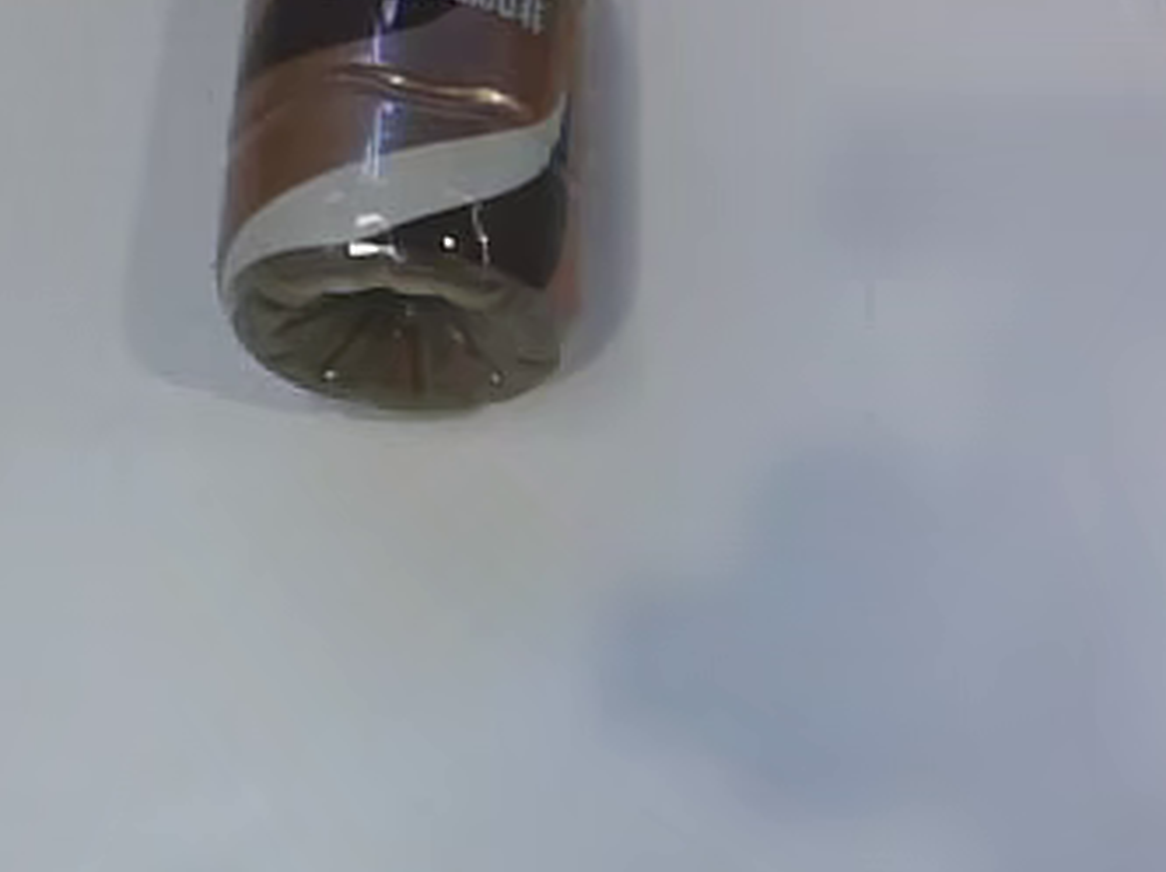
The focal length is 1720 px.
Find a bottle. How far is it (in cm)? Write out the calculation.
Pixel: (400, 211)
Edges: (238, 93), (570, 97)
Span in pixels = sqrt((570 - 238)^2 + (97 - 93)^2) = 332 px
Actual span ≈ 5.2 cm
Distance = focal length * actual span / span in pixels = 1720 * 5.2 / 332 = 26.9 cm
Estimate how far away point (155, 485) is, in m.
0.307
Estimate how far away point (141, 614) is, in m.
0.301
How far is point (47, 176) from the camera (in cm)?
31.9
